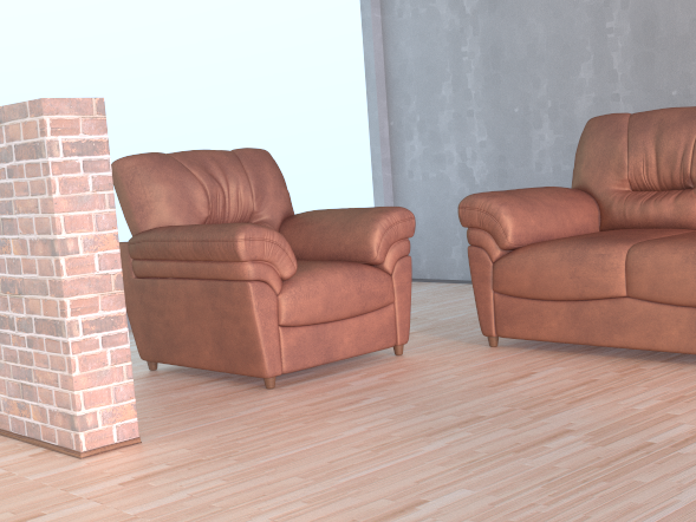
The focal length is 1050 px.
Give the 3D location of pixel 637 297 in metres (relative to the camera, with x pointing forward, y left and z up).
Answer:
(3.86, -1.07, -0.13)

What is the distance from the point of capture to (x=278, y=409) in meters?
3.57

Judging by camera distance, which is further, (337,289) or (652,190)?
(652,190)

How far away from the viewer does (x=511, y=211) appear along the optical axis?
4.30 metres

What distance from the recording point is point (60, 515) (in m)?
2.59

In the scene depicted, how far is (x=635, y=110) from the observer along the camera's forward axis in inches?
226

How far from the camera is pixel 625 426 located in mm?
3003

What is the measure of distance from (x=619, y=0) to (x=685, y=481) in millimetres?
3859

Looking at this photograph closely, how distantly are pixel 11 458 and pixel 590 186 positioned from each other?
2.81m

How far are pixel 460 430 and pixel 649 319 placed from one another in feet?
3.61

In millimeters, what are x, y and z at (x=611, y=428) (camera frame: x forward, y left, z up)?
(3003, -765, -485)

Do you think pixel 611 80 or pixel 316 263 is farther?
pixel 611 80

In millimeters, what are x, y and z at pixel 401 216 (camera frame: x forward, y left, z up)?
(4339, -220, 182)

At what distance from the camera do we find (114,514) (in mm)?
2565

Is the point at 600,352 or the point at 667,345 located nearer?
the point at 667,345

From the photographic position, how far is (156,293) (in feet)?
13.9

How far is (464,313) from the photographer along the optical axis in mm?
5459

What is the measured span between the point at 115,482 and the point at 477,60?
434cm

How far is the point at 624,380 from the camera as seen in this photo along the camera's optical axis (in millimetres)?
3603

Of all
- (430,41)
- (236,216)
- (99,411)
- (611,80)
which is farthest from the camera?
(430,41)

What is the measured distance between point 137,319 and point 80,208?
1354 mm

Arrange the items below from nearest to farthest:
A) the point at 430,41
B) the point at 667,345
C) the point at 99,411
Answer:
the point at 99,411 < the point at 667,345 < the point at 430,41

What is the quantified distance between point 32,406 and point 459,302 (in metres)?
3.04
